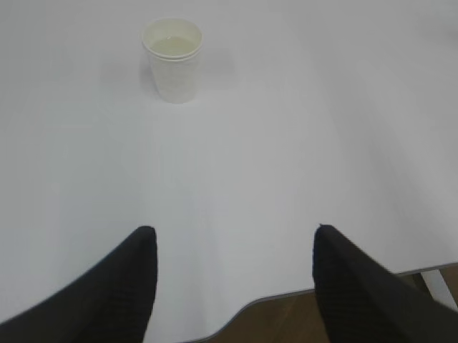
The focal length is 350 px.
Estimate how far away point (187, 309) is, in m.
0.322
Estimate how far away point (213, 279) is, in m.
0.337
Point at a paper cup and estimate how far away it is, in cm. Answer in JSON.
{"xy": [172, 59], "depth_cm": 39.3}
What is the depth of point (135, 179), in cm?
39.4
